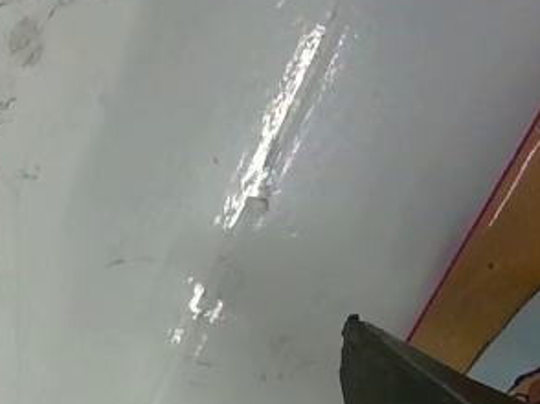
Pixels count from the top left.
Checking pixel (524, 289) against pixel (13, 147), the one with less depth is pixel (524, 289).
Between pixel (395, 76) and pixel (13, 147), the distance is 10.9 centimetres.
When pixel (373, 342) and pixel (395, 76) are compared by camera distance, the farther is pixel (395, 76).
distance from pixel (509, 171) to pixel (373, 342) is roughly 5.0 centimetres
Taking pixel (531, 197) as the reference, pixel (142, 83) is farther away by 3.1 centimetres.
From the viewpoint of this photo, pixel (509, 171) is 15.8 centimetres away.
